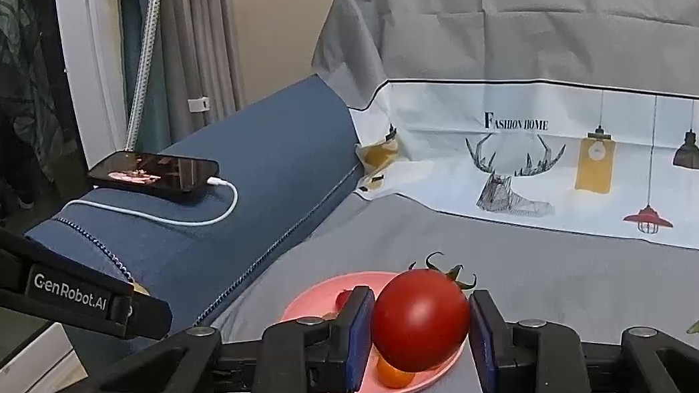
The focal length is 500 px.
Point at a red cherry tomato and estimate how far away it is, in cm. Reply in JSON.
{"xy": [421, 315], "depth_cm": 12.8}
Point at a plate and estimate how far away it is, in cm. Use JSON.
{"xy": [318, 301], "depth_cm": 56.6}
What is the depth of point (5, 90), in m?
1.350
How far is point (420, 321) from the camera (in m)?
0.128
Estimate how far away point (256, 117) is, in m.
0.742
